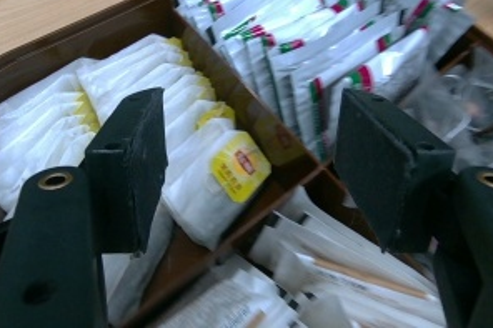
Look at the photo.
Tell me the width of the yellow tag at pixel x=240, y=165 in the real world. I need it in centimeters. Approximately 2.8 cm.
